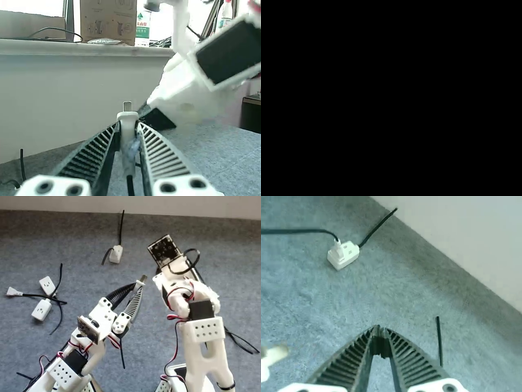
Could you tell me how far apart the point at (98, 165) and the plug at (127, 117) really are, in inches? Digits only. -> 1.9
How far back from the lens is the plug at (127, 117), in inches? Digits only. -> 5.1
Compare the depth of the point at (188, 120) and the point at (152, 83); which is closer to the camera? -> point at (188, 120)
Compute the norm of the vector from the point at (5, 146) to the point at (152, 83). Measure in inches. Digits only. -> 17.9
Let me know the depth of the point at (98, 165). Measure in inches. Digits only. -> 3.5
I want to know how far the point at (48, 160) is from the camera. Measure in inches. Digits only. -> 16.6
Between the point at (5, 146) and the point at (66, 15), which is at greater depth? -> point at (66, 15)
